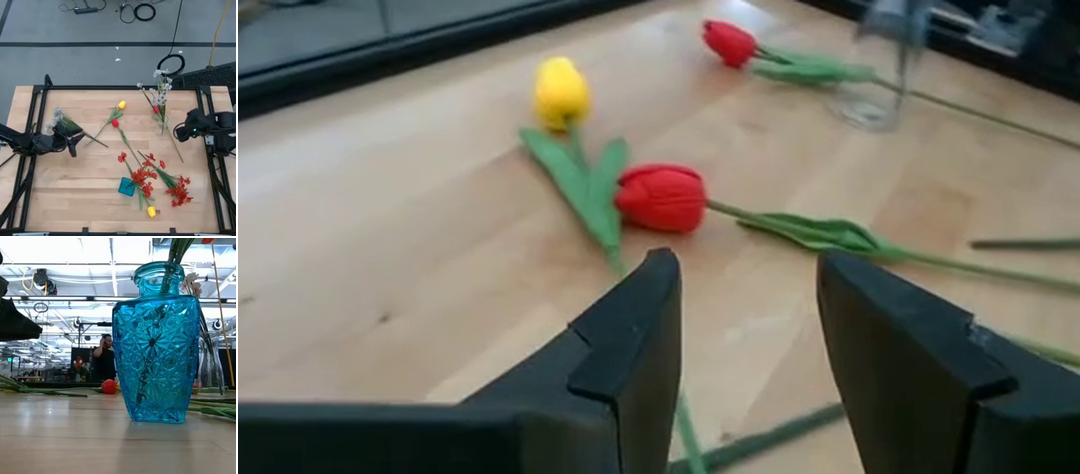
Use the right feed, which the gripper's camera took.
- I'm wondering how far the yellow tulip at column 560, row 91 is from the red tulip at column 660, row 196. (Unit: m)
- 0.109 metres.
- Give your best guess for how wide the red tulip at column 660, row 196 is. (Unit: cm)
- 4.4 centimetres.
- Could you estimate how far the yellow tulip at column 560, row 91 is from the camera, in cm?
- 35.9 centimetres.
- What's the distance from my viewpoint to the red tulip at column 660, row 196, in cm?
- 29.5 centimetres.
